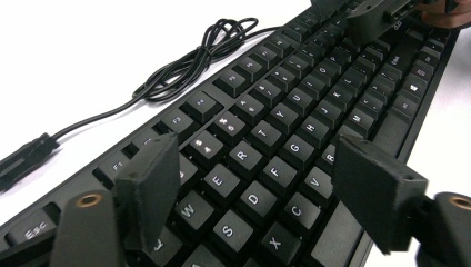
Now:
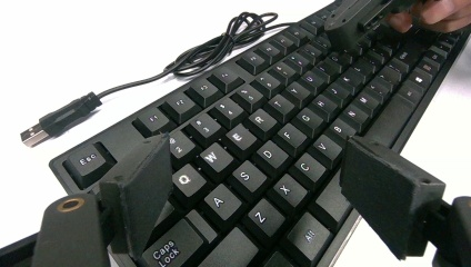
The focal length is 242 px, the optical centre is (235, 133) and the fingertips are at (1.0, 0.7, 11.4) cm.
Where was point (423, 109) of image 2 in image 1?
[420, 124]
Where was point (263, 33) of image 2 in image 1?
[243, 42]
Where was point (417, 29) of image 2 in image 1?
[407, 28]
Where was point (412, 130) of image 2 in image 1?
[409, 154]
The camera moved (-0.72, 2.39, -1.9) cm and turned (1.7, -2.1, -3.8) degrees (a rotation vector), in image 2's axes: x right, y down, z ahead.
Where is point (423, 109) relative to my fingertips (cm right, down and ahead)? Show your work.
In image 1: (420, 124)
Lens distortion: small
With the camera's turn undone = (420, 124) rotated by (-1.7, 2.1, 3.8) degrees = (434, 144)
Shift in y = 144 - 109 = 35 px
Pixels from centre = 144 - 133 = 11 px
Depth = (focal length * move down - pixels from centre * move ahead) / shift = (242 * 2.39 - 11 * (-1.9)) / 35 = (578.38 - (-20.9)) / 35 = 599.28 / 35 = 17.1 cm
Right of the camera ≈ 13.5 cm
Down from the camera ≈ -1.7 cm
From the fingertips = (right, down, depth) - fingertips = (13.5, -1.7, 17.1) - (1.0, 0.7, 11.4) = (12.5, -2.4, 5.7) cm
Between the fingers? no
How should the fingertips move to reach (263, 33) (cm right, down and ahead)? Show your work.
In image 1: (243, 42)
Lens distortion: small
With the camera's turn undone = (243, 42) rotated by (-1.7, 2.1, 3.8) degrees = (257, 51)
Shift in y = 51 - 33 = 18 px
Pixels from centre = 51 - 133 = -82 px
Depth = (focal length * move down - pixels from centre * move ahead) / shift = (242 * 2.39 - (-82) * (-1.9)) / 18 = (578.38 - 155.8) / 18 = 422.58 / 18 = 23.5 cm
Right of the camera = (x - centre x) * depth / focal length = (263 - 235) * 23.5 / 242 = 2.7 cm
Down from the camera = (y - centre y) * depth / focal length = (33 - 133) * 23.5 / 242 = -9.7 cm
From the fingertips = (right, down, depth) - fingertips = (2.7, -9.7, 23.5) - (1.0, 0.7, 11.4) = (1.7, -10.4, 12.1) cm
Between the fingers? no
